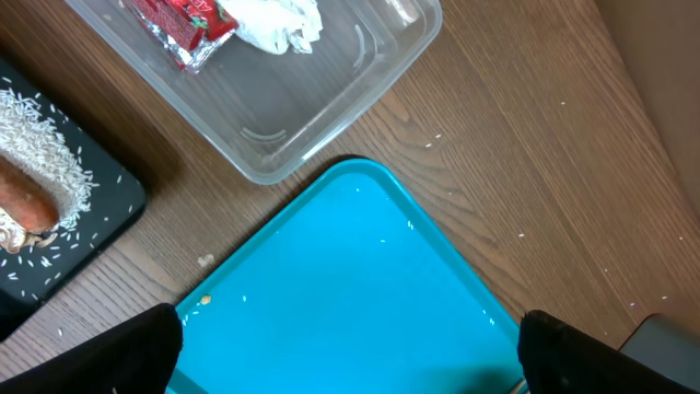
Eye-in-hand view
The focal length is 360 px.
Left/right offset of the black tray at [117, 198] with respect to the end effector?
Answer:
Left by 19.8 cm.
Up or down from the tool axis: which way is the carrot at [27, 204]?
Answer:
Down.
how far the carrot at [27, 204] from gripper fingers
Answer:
~31.3 cm.
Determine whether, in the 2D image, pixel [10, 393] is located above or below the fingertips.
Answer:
Below.
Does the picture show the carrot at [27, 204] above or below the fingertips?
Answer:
Above.
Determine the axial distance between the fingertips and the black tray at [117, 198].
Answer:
~19.7 cm.
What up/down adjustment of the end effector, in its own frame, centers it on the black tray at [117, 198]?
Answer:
Down by 5.9 cm.
